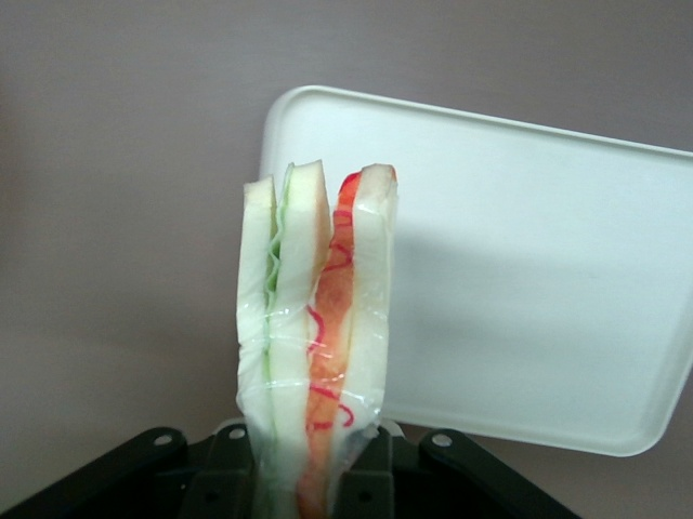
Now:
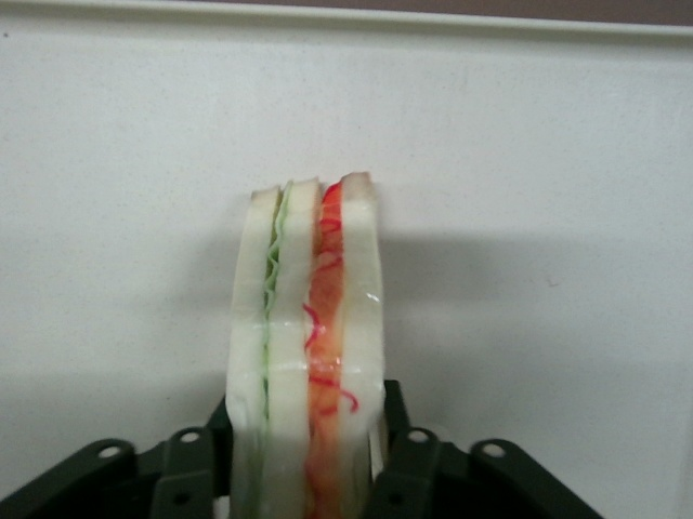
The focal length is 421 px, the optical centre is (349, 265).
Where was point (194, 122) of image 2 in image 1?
[422, 161]
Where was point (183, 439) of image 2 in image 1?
on the gripper
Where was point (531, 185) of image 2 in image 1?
[591, 220]
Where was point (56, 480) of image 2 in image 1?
on the gripper
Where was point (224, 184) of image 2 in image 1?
[430, 194]
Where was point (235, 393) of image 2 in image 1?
moved
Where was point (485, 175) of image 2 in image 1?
[567, 211]
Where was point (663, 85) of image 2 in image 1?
[676, 178]
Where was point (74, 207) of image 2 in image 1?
hidden
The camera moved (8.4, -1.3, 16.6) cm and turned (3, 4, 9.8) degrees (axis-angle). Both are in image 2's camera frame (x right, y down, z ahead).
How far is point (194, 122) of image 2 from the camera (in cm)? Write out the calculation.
Same point in image 1: (422, 161)
Lens distortion: small
Corrected for the turn = (422, 161) rotated by (-3, -4, -9.8) degrees = (375, 177)
Shift in x = 375 - 194 = 181 px
Pixels from centre = 375 - 349 = 26 px
Depth = (focal length * move right - pixels from centre * move ahead) / shift = (421 * 8.4 - 26 * 16.6) / 181 = (3536.4 - 431.6) / 181 = 3104.8 / 181 = 17.2 cm
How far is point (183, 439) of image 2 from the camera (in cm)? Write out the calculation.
Same point in image 1: it moves with the camera, so can't triangulate
Depth: about 11.3 cm
